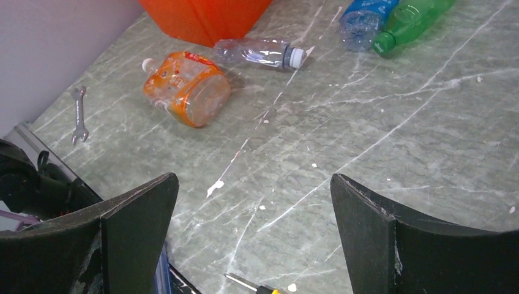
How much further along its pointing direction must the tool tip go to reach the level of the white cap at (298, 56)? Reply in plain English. Looks like 316 millimeters.
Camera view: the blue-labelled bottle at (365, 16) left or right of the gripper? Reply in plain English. Hmm, right.
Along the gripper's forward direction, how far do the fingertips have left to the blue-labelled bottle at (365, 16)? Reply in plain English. Still 359 millimeters.
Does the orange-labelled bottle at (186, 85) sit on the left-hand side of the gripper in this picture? Yes.
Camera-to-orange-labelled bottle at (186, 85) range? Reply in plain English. Roughly 437 millimeters.
